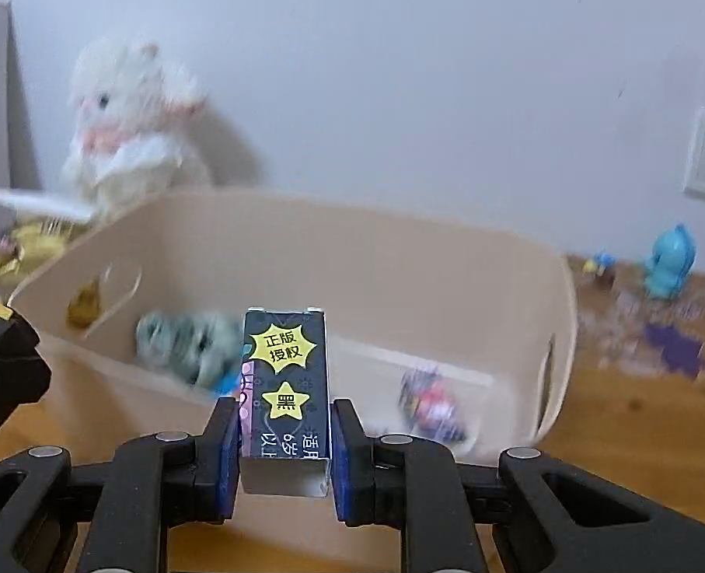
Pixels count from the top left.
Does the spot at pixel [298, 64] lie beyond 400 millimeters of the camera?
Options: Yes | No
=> Yes
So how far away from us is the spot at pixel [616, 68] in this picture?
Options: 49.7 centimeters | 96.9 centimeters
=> 49.7 centimeters
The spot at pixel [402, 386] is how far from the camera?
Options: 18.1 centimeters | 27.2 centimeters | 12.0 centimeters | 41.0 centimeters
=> 41.0 centimeters
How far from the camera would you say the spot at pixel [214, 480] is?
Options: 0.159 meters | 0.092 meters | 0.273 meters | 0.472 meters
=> 0.092 meters
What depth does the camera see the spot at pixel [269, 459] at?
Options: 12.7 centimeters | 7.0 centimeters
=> 12.7 centimeters
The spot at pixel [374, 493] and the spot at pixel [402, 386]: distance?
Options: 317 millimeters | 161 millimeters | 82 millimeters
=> 317 millimeters
